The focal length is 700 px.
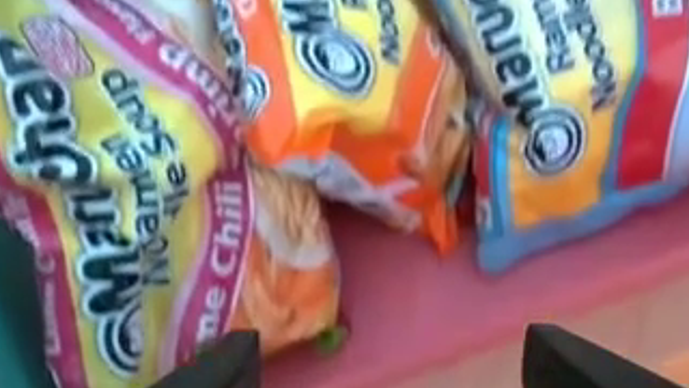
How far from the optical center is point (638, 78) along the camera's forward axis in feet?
0.693

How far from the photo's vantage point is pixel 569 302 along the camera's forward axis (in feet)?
0.782

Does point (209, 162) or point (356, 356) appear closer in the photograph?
point (209, 162)

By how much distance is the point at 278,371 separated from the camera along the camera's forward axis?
0.235 metres

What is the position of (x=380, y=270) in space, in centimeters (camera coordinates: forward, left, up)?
(25.0, -1.2, -2.8)

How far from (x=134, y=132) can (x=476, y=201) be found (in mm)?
118

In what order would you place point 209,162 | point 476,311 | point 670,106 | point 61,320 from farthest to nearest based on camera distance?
point 476,311 → point 670,106 → point 209,162 → point 61,320

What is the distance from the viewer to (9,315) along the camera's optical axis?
156mm

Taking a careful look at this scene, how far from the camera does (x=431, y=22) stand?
0.227 meters

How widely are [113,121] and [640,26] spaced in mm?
153

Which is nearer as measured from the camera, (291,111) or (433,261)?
(291,111)

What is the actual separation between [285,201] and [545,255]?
0.099m

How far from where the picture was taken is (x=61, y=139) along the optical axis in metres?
0.156

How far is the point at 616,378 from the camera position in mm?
84

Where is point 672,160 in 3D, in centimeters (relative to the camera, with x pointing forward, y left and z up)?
(22.4, -10.4, 1.0)

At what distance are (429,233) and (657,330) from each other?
0.083 meters

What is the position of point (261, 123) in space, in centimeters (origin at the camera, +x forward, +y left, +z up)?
(17.0, 2.0, 1.7)

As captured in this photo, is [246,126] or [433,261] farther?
[433,261]

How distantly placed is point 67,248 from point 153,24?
6.4cm

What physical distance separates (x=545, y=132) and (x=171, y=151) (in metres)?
0.113

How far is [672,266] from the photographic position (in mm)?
239

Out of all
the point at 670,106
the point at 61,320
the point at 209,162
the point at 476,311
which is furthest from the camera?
the point at 476,311

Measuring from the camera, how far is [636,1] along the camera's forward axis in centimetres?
21.1
